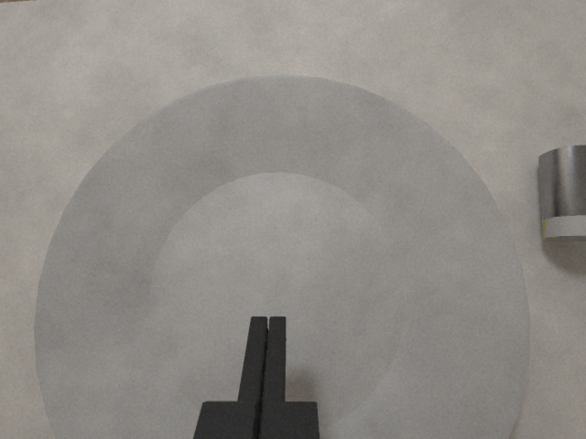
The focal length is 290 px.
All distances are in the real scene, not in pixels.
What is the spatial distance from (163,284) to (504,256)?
0.196 meters

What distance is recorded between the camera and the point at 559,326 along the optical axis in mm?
168

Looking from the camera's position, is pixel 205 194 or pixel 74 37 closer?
pixel 205 194

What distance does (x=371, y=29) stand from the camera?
0.674ft

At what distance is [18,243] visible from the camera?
19.6 cm

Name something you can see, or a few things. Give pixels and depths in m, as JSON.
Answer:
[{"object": "battery", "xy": [563, 193], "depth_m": 0.159}, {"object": "plate", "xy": [293, 242], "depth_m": 0.181}]

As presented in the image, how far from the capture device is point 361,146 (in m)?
0.179

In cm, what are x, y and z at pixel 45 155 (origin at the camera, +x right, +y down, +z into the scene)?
(-17.4, -4.5, 20.6)

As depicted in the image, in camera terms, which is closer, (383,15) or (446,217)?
(446,217)

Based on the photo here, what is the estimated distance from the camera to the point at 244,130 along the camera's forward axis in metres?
0.186

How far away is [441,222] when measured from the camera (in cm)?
16.8

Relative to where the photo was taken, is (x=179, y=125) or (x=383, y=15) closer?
(x=179, y=125)

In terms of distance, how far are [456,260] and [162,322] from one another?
0.176 metres

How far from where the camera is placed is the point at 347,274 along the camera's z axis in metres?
0.176

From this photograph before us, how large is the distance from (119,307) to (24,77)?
189 millimetres

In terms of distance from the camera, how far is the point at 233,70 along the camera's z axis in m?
0.207

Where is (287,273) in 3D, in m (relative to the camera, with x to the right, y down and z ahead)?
(-0.003, 0.033, 0.178)

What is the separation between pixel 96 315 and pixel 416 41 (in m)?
0.271
